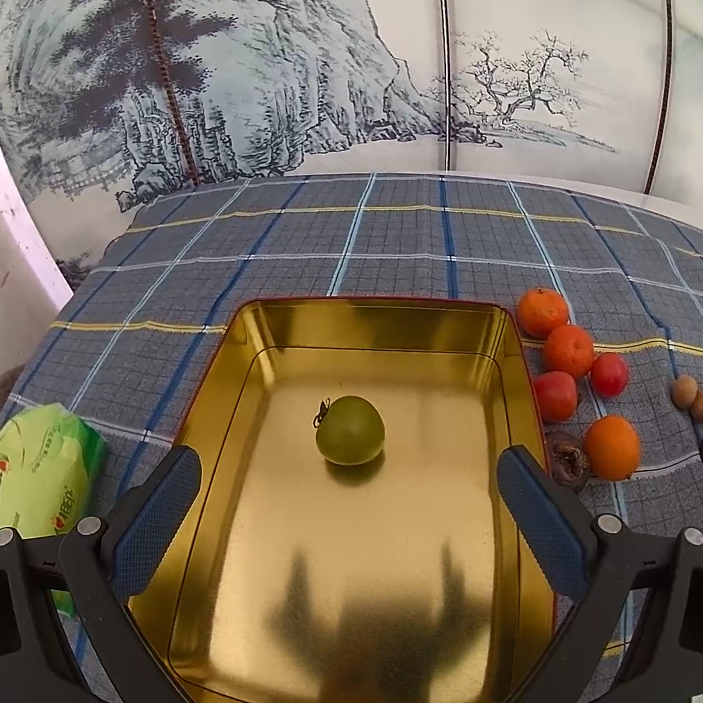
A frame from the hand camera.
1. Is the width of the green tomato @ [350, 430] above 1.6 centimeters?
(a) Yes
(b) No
a
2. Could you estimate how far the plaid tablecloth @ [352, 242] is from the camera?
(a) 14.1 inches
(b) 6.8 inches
a
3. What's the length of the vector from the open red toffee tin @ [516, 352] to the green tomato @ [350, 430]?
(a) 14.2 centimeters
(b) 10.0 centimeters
b
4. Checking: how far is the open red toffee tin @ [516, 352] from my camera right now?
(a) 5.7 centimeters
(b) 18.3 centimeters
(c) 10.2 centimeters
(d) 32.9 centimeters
b
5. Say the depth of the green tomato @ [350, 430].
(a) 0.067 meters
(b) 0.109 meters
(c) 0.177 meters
c
